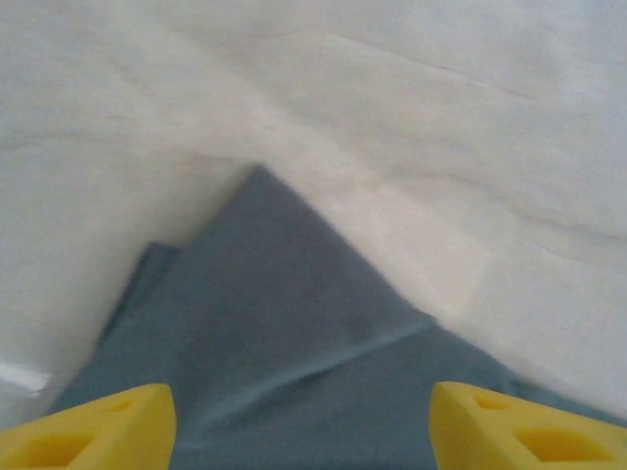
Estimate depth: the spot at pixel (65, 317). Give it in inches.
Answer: It's roughly 6.0 inches from the lens.
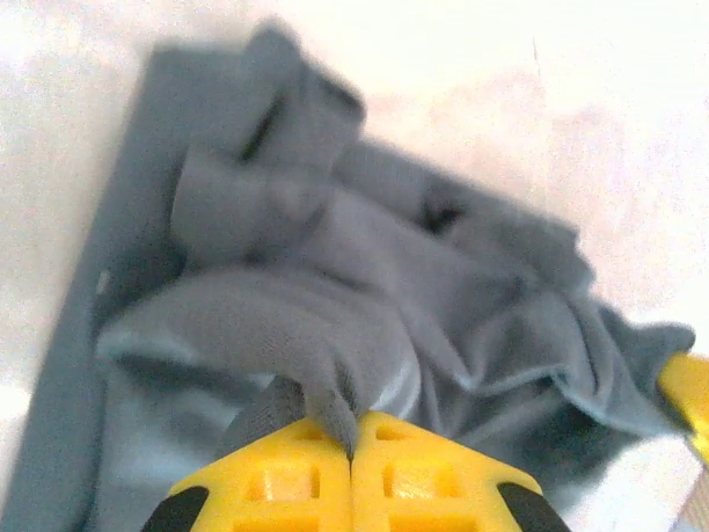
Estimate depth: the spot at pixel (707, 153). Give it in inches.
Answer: It's roughly 13.2 inches from the lens.
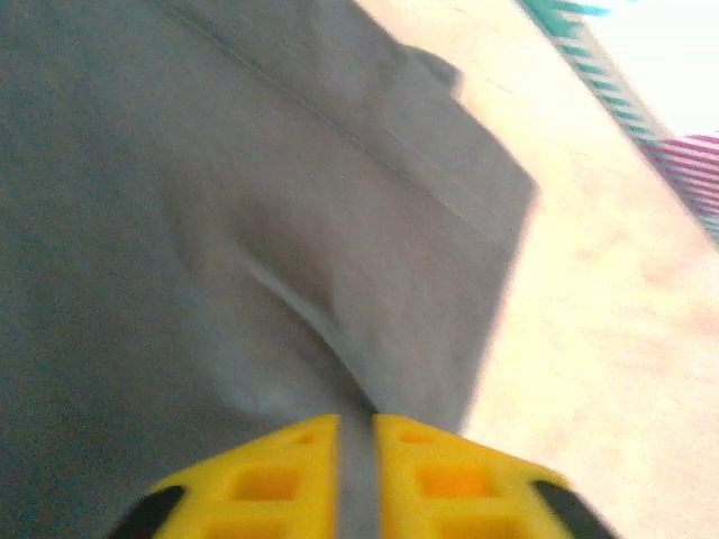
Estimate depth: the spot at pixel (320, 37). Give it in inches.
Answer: It's roughly 4.2 inches from the lens.
